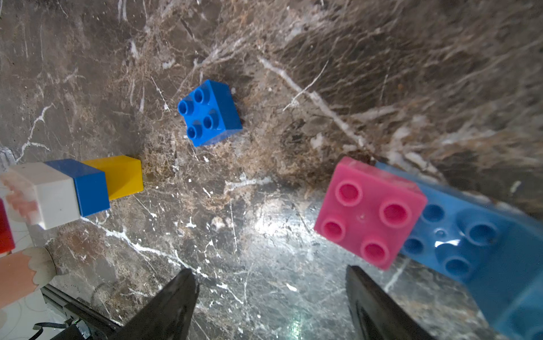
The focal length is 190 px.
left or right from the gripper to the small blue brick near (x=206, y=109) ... left
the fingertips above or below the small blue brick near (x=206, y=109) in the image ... below
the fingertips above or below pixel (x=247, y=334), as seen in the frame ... above
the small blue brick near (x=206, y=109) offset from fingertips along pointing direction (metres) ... 0.064
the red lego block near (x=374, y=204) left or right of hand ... right
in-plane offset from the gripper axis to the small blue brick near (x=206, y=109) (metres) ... left by 0.043 / up by 0.065
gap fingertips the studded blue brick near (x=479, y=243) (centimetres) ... 8.6
